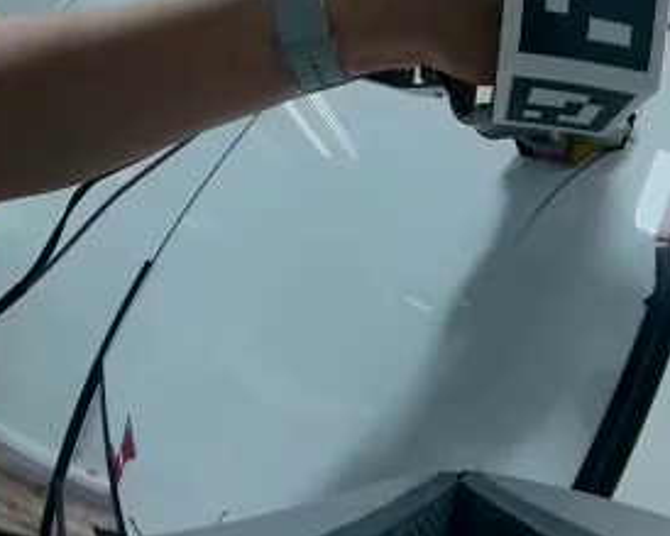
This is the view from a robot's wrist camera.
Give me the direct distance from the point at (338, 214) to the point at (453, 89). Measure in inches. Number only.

10.6

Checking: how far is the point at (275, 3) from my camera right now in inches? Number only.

6.0

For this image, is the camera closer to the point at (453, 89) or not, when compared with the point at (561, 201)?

Yes

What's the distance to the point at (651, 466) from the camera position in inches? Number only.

45.8

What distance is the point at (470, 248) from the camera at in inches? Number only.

10.9

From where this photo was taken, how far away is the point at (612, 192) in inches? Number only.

8.2

